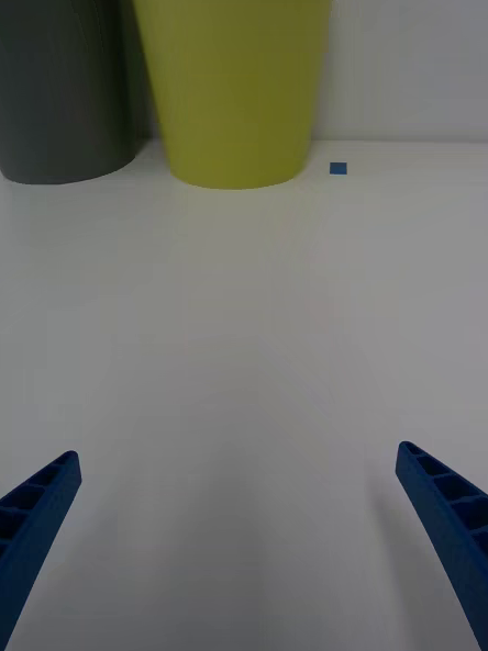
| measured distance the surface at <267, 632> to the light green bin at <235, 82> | 394 millimeters |
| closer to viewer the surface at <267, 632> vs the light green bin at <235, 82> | the surface at <267, 632> |
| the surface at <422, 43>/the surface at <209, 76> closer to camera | the surface at <209, 76> |
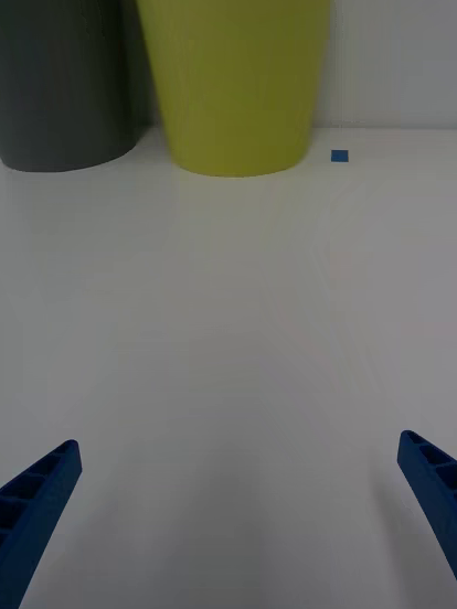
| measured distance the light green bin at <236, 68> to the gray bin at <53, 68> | 176 millimeters |
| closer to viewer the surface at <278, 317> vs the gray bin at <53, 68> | the surface at <278, 317> |
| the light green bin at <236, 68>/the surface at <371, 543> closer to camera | the surface at <371, 543> |
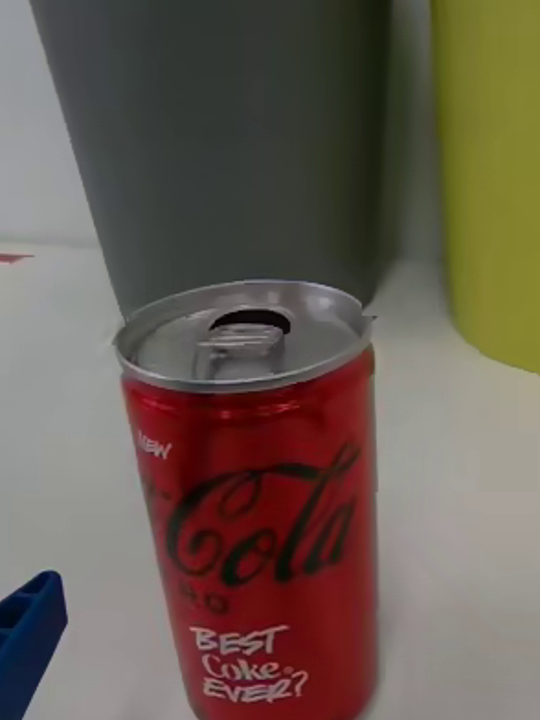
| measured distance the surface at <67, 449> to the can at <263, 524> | 194 millimeters |
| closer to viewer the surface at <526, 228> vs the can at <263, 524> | the can at <263, 524> |
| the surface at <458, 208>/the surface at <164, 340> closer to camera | the surface at <164, 340> |
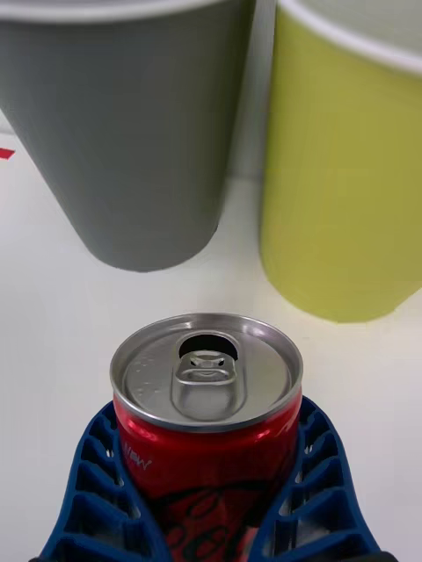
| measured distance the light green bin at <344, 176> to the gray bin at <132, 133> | 124 millimeters |
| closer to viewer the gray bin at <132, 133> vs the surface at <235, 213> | the gray bin at <132, 133> |
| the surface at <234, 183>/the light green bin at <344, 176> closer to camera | the light green bin at <344, 176> |
